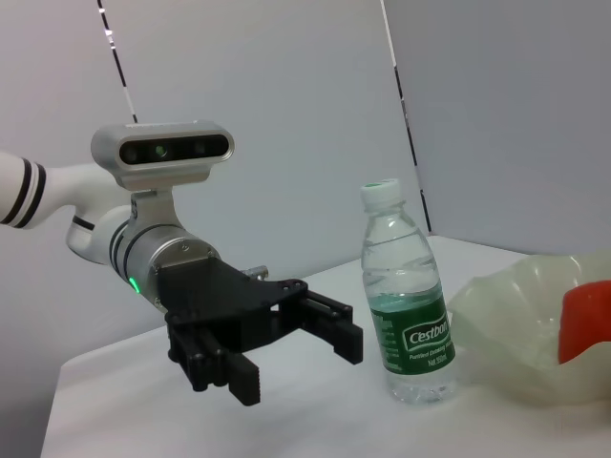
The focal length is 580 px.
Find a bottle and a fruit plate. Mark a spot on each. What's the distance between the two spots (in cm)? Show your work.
Bottle: at (410, 316), depth ≈ 44.1 cm
Fruit plate: at (506, 325), depth ≈ 51.6 cm
Offset across the image ≈ 9.9 cm
Depth offset = 51.6 − 44.1 = 7.5 cm
Straight-line distance = √(offset across the image² + depth offset²) = √(9.9² + 7.5²) = 12.4 cm
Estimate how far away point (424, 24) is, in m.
0.815
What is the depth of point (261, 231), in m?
0.891
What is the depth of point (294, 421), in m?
0.484
